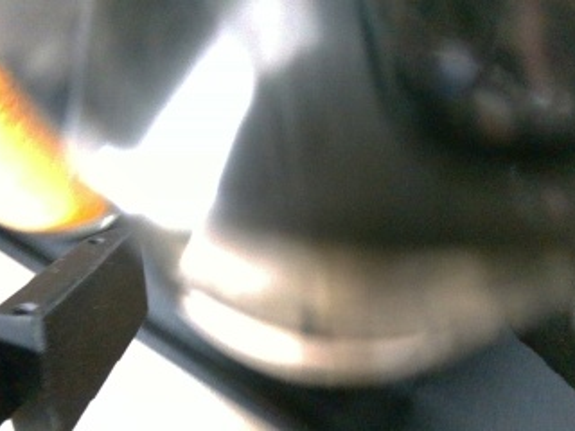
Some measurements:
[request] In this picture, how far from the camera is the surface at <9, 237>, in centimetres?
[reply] 13.4cm.
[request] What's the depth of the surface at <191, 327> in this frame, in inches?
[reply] 4.8in.
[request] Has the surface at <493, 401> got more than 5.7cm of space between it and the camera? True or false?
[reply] True.
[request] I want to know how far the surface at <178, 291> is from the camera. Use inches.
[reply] 4.4in.
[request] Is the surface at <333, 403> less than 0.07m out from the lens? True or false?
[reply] False.
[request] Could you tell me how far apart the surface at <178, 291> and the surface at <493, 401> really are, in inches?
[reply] 3.7in.
